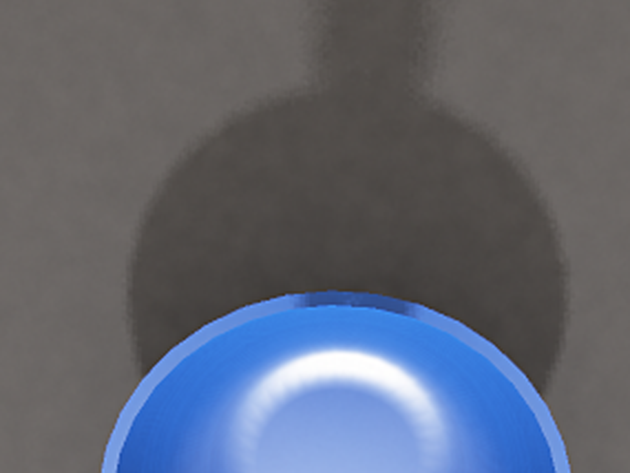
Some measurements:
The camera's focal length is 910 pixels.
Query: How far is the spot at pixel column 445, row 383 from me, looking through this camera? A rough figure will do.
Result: 8in
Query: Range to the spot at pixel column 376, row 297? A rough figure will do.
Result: 7in
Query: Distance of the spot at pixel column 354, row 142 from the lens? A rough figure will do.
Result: 8in
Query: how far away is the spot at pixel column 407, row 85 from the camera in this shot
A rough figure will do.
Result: 8in
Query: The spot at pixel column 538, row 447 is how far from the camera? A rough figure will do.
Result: 8in
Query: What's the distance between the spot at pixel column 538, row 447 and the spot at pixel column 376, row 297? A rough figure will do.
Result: 2in
